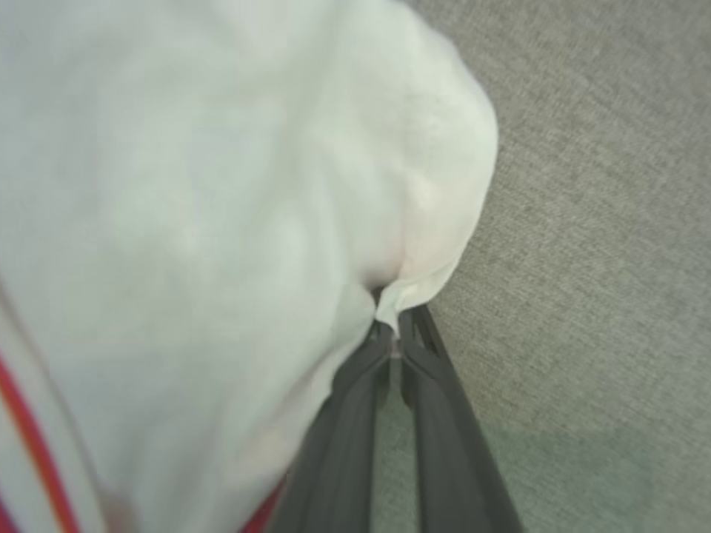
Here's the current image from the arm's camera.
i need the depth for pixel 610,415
Estimated at 96 millimeters.
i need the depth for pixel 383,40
Estimated at 86 millimeters.
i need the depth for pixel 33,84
Estimated at 94 millimeters.
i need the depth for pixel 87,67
Estimated at 93 millimeters.
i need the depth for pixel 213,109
Estimated at 94 millimeters.
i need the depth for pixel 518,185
Estimated at 90 millimeters.
